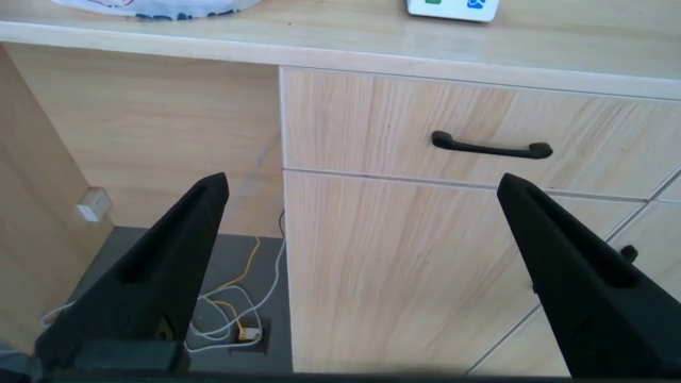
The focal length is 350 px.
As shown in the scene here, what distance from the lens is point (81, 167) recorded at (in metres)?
1.14

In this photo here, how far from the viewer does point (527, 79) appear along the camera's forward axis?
1.070ft

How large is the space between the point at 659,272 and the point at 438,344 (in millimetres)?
413

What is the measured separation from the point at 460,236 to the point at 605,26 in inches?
12.08

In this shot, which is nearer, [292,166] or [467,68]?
[467,68]

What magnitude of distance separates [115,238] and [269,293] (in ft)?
2.02

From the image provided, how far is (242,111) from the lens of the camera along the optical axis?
3.107ft

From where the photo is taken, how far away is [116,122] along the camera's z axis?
1.00 metres

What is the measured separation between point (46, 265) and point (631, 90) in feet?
4.46

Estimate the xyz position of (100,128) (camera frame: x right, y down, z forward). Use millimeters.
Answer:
(-687, -202, 1021)

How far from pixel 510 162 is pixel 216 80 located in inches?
29.33

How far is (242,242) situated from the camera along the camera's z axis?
130.4 centimetres

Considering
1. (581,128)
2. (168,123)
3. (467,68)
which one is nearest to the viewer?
(467,68)

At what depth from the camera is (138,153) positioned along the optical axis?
108.0cm

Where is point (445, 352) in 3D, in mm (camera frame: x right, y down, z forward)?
(243, 353, 812)

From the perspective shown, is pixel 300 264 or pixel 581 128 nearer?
pixel 581 128

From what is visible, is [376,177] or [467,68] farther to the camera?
[376,177]

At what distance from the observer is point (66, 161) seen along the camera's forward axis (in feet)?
3.54

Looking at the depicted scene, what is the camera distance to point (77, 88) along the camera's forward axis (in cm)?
93.1

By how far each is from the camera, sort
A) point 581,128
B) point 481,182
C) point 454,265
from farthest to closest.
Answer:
point 454,265 → point 481,182 → point 581,128

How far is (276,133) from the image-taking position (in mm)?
990

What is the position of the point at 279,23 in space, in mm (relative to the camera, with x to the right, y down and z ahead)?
(-59, -172, 349)

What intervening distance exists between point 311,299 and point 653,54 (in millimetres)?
579
